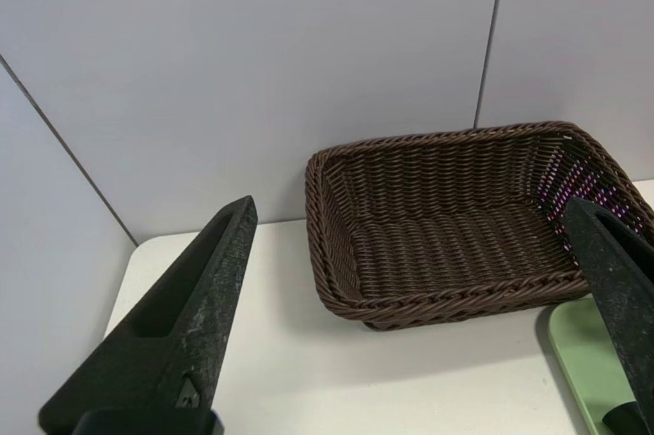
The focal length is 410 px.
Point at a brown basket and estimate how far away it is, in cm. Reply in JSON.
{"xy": [441, 246], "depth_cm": 45.3}
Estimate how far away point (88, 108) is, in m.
0.364
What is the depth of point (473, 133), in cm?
43.5
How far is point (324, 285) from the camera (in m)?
0.319
